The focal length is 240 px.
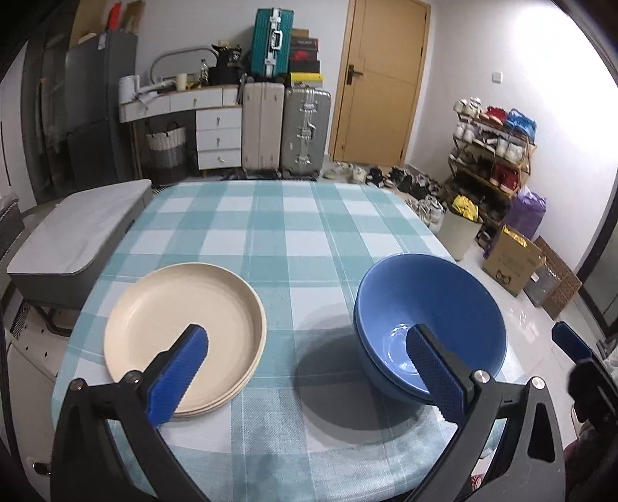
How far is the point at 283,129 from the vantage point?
156.3 centimetres

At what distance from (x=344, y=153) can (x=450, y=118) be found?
1164 mm

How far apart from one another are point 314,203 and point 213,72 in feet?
4.883

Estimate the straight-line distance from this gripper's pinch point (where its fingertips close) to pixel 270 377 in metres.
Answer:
0.140

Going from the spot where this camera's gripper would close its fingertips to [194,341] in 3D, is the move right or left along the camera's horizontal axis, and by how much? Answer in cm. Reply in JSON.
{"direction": "left", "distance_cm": 5.0}

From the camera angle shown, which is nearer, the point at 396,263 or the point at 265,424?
the point at 265,424

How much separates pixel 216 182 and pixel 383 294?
1.761 feet

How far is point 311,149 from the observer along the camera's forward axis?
167.2cm

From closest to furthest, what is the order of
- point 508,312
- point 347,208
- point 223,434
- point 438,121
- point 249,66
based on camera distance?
point 223,434 < point 347,208 < point 508,312 < point 249,66 < point 438,121

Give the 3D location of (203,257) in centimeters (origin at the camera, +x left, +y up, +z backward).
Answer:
(17.0, -0.1, -36.1)

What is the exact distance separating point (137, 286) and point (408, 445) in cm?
36.6

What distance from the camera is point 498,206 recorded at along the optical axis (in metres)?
1.233

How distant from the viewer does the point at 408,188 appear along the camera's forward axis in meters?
1.865

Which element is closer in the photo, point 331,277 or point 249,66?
point 331,277

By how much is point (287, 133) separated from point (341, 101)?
31.09 inches

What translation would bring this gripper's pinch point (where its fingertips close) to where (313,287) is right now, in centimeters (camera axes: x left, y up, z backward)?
(-0.9, -0.9, -20.8)

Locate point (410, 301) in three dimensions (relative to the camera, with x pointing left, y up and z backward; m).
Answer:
(-0.120, -0.053, -0.256)

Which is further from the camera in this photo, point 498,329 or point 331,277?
point 331,277

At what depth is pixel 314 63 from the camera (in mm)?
1357

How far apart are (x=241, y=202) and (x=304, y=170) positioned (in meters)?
1.381

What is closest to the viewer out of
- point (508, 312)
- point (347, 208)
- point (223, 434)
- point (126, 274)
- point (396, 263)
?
point (223, 434)

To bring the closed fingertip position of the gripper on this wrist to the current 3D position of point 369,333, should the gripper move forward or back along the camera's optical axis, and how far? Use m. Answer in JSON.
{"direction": "forward", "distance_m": 0.077}

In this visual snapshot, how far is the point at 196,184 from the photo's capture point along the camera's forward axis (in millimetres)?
577

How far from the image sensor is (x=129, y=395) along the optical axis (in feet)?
0.164

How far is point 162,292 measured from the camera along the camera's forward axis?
26.7 centimetres

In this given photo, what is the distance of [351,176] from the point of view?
1.853 metres

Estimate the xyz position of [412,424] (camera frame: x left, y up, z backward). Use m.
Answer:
(-0.113, -0.180, -0.189)
